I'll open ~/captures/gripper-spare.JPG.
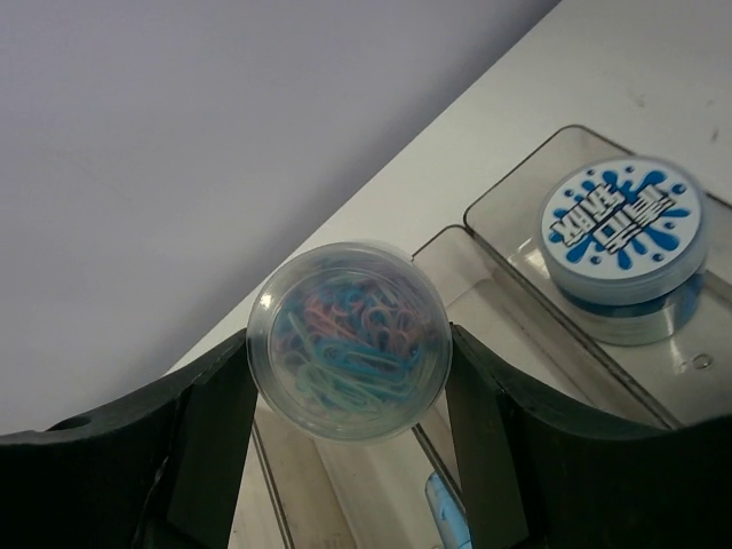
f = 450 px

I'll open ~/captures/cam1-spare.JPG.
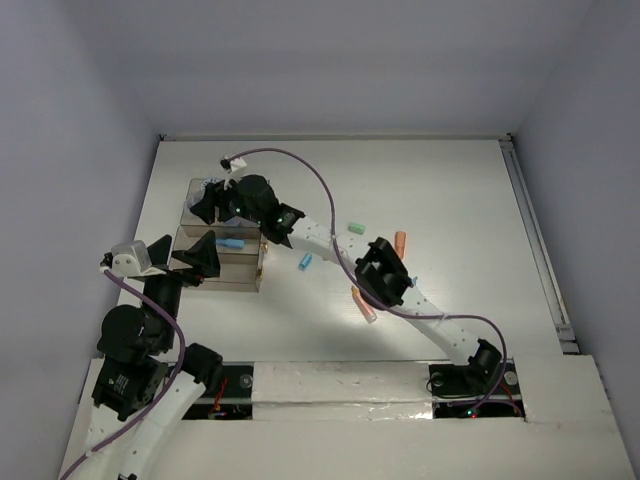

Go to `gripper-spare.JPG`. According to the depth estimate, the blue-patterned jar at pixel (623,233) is 17.8 cm from the camera.
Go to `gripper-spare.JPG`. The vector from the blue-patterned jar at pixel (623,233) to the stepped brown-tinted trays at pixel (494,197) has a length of 7.1 cm.
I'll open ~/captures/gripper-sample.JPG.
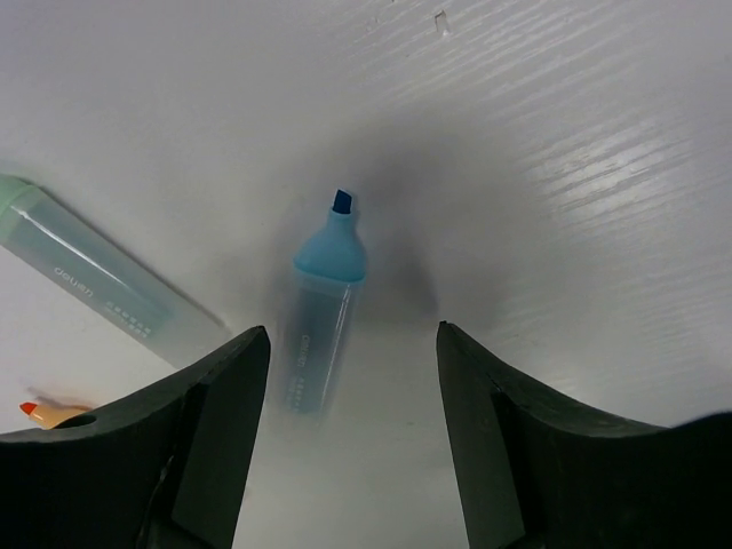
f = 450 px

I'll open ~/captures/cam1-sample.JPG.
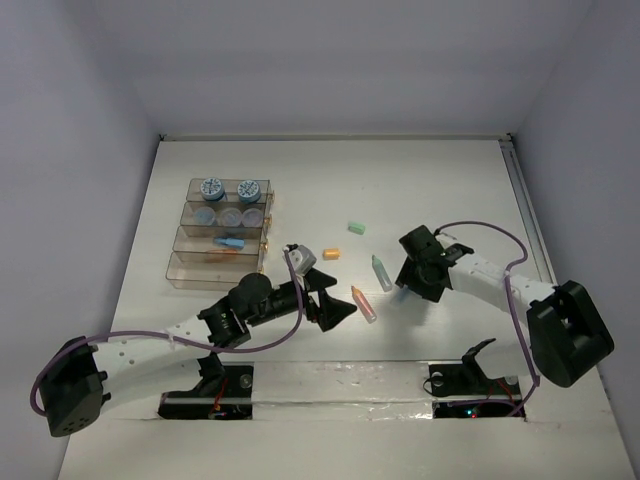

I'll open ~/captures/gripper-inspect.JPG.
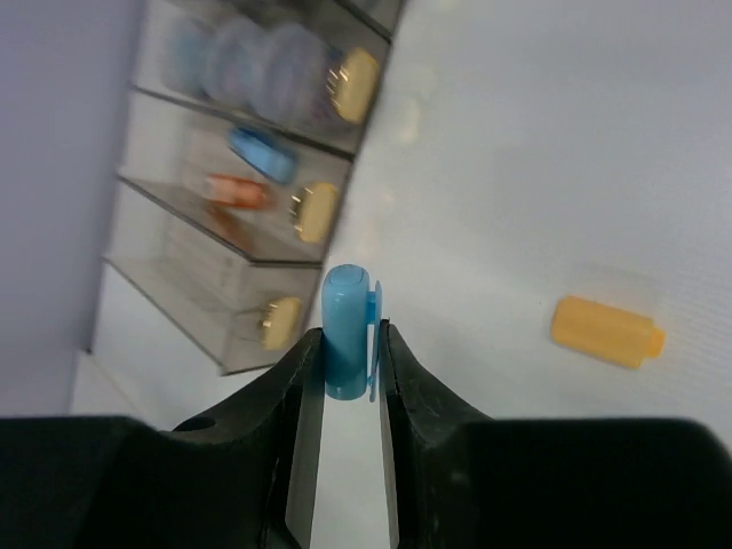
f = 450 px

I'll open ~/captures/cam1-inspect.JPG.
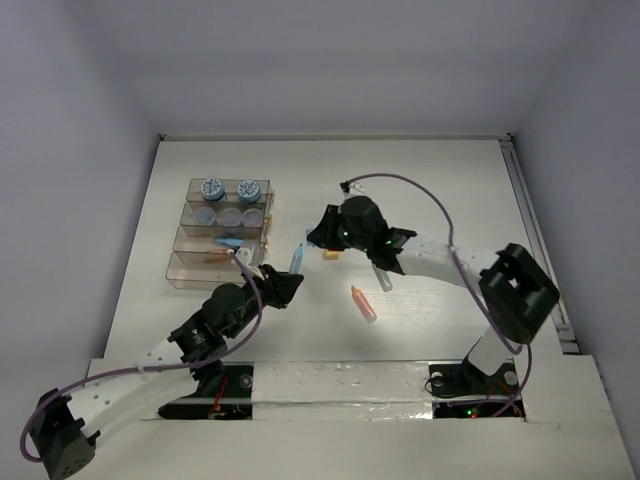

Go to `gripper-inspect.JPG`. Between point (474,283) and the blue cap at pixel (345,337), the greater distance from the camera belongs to point (474,283).
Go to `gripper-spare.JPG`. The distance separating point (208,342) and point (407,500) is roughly 23.3 cm.
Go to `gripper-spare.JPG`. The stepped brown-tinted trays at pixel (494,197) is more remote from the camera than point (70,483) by 18.0 cm.
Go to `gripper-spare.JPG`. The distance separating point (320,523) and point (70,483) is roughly 21.6 cm.
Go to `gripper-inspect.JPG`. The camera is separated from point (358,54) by 27.6 cm.
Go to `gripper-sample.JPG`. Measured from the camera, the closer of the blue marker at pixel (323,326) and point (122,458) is point (122,458).
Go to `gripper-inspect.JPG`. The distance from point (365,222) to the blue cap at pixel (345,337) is 17.1 cm.
